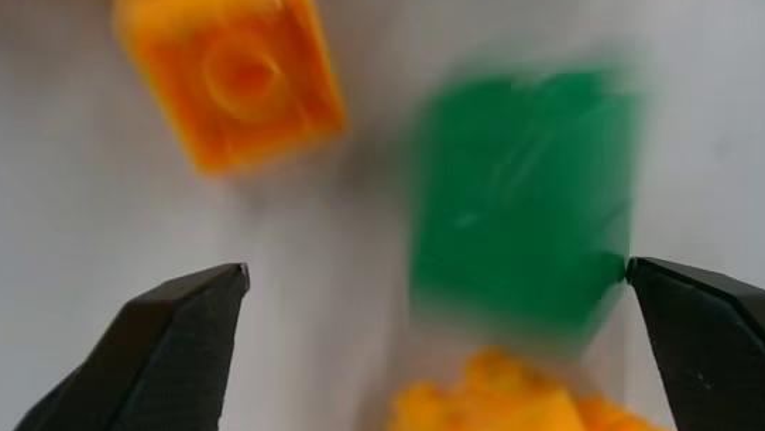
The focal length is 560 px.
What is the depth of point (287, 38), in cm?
10.1
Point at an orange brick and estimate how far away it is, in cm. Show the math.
Position in the image: (220, 30)
Endpoints: (152, 84), (319, 31)
Span in the image = √((319 - 152)² + (84 - 31)²) = 175 px
Real span ≈ 3.1 cm
Distance from the camera = focal length · real span / span in the image = 560 · 3.1 / 175 = 9.9 cm
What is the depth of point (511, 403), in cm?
10.9
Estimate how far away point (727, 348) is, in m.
0.073
